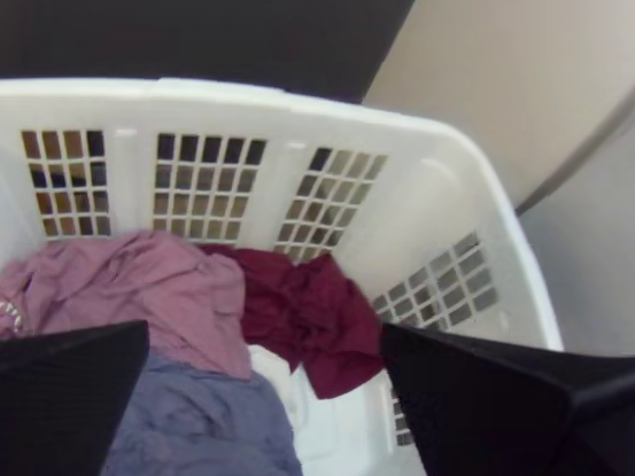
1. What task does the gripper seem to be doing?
Handling laundry in a basket
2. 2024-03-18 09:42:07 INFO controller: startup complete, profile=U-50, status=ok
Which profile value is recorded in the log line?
U-50
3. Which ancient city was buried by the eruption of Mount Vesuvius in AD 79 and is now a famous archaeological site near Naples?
The city was Pompeii.
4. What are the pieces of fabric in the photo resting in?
They are resting inside a white plastic basket with grid-like openings in its sides.
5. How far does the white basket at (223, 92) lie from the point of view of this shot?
0.314m
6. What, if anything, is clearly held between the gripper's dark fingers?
Nothing is clearly held.
